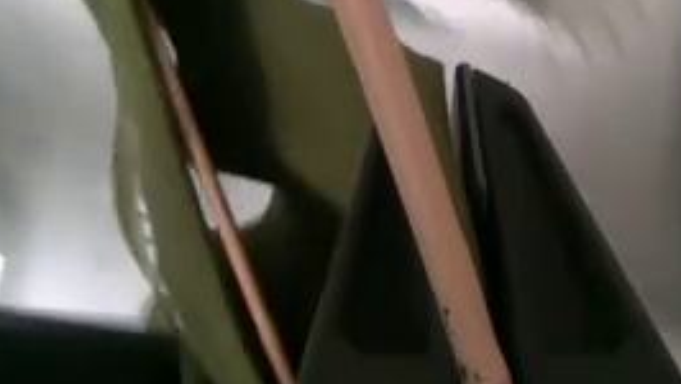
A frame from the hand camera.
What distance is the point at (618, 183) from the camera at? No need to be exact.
approx. 51 in
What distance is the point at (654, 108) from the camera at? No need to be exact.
approx. 51 in
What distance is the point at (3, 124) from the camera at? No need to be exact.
approx. 37 in
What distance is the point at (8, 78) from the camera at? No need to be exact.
approx. 37 in
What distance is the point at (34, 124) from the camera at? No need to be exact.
approx. 38 in
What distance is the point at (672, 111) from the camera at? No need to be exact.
approx. 51 in
